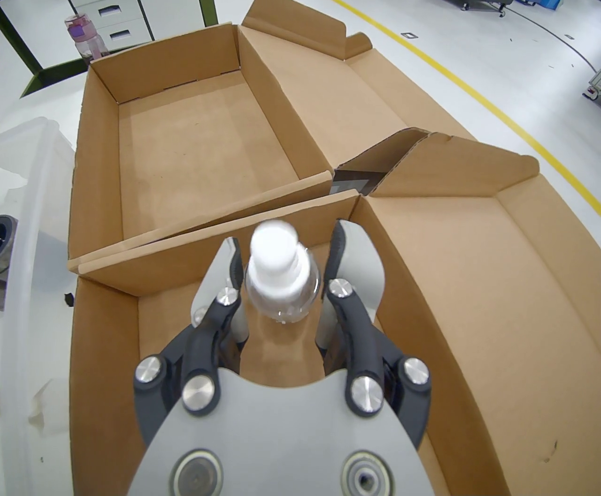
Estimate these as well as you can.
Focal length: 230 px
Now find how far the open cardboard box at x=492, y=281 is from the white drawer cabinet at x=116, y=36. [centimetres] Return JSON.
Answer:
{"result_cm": 216.8}
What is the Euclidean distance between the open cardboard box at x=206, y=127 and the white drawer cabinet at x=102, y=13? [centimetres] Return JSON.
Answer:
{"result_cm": 179.8}
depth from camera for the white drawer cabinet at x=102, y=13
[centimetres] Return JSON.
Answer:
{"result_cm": 117.7}
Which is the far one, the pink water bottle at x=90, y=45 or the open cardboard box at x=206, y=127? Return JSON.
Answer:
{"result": "pink water bottle"}
